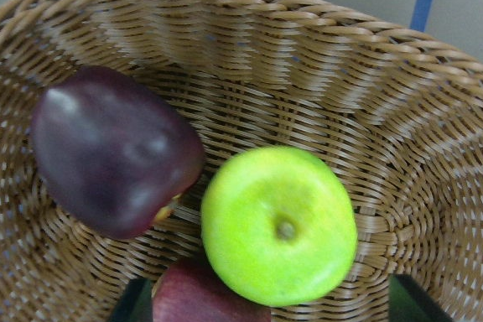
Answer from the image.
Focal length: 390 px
How far must you still advance to be level with the bright lime green apple seen at (x=279, y=225) in mm? Number only.
34
distance left right from fingers to the bright lime green apple seen at (x=279, y=225) in mm?
right by 8
